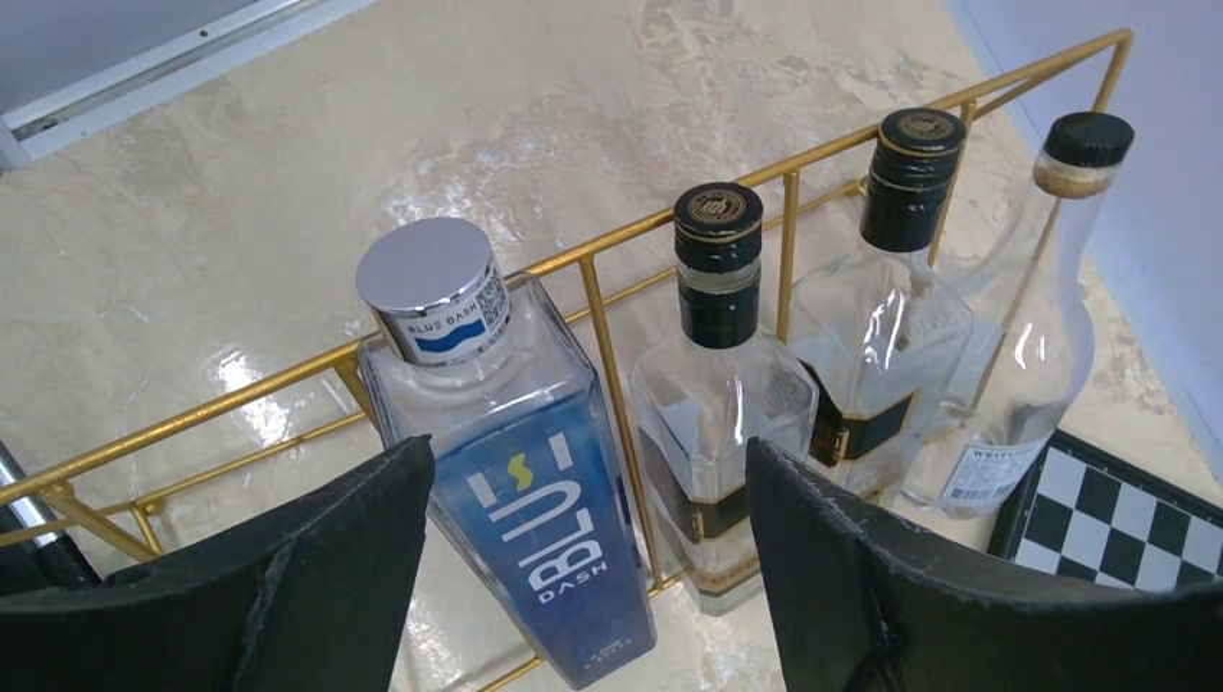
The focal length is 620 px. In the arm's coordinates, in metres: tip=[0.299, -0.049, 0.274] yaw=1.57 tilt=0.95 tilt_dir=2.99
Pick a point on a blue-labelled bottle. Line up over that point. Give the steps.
Blue-labelled bottle: at (478, 371)
Where the gripper would land: (569, 445)
Error right in the image ≈ -0.026 m
Error up in the image ≈ 0.020 m
Image right, in the arm's axes = (cos(yaw), sin(yaw)) = (cos(1.57), sin(1.57)) = (0.001, 1.000)
Image up, in the arm's axes = (-sin(yaw), cos(yaw)) = (-1.000, 0.001)
Move = error right · image right + error up · image up = -0.026 · (0.001, 1.000) + 0.020 · (-1.000, 0.001) = (-0.020, -0.026) m
New position = tip + move = (0.299, -0.049) + (-0.020, -0.026) = (0.279, -0.075) m
Length of the move = √((-0.020)² + (-0.026)²) = 0.033 m
Lined up before moving (within 0.02 m)? 0.033 ≥ 0.02, so no
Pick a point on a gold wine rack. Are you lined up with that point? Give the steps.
Gold wine rack: at (1021, 80)
Where the gripper would land: (569, 445)
Error right in the image ≈ 0.182 m
Error up in the image ≈ 0.143 m
Image right, in the arm's axes = (cos(yaw), sin(yaw)) = (cos(1.57), sin(1.57)) = (0.001, 1.000)
Image up, in the arm's axes = (-sin(yaw), cos(yaw)) = (-1.000, 0.001)
Move = error right · image right + error up · image up = 0.182 · (0.001, 1.000) + 0.143 · (-1.000, 0.001) = (-0.143, 0.182) m
New position = tip + move = (0.299, -0.049) + (-0.143, 0.182) = (0.156, 0.133) m
Length of the move = √((-0.143)² + 0.182²) = 0.231 m
Lined up (within 0.02 m)? 0.231 ≥ 0.02, so no
